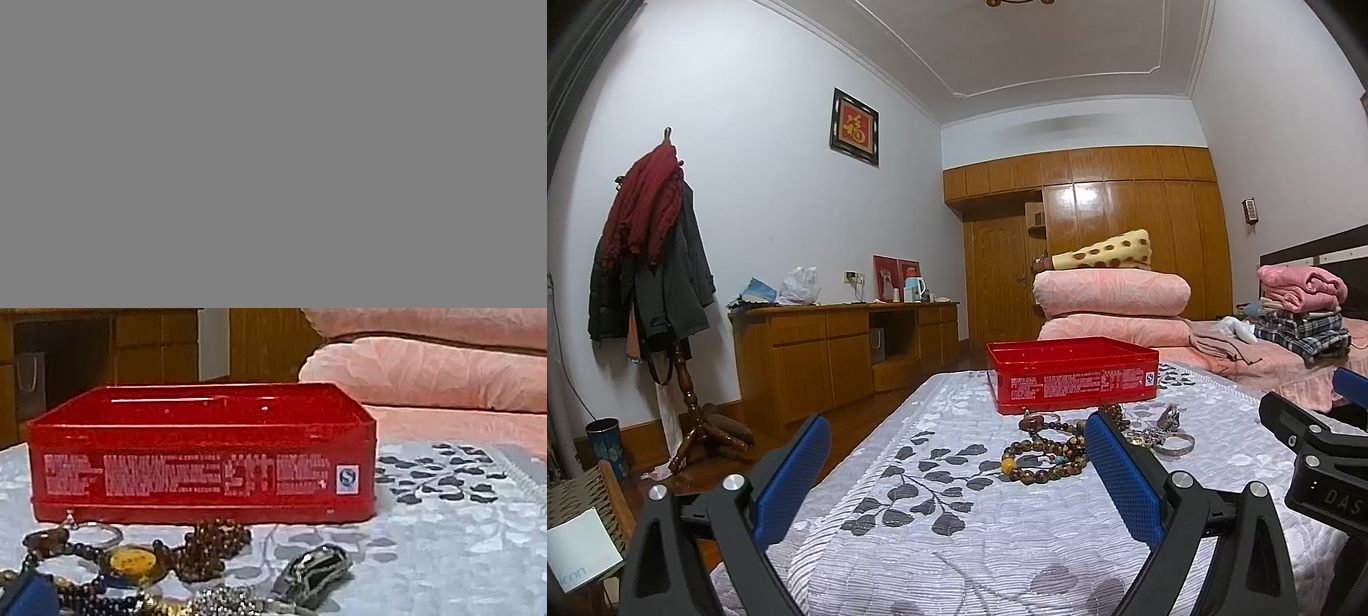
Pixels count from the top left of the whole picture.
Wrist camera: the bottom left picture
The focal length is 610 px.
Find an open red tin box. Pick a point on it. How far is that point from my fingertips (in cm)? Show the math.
Where the fingertips would meet: pixel (313, 575), depth ≈ 12.9 cm
Open red tin box: pixel (200, 466), depth ≈ 39.9 cm
Ahead = object depth - fingertip depth = 39.9 - 12.9 = 27.0 cm
Right of the fingertips ≈ -7.2 cm
Down from the fingertips ≈ 0.3 cm
Total distance = √(ahead² + right² + down²) = √(27.0² + (-7.2)² + 0.3²) = 27.9 cm
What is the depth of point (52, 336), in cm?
232.6
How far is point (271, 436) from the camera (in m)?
0.401
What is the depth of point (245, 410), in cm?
62.2
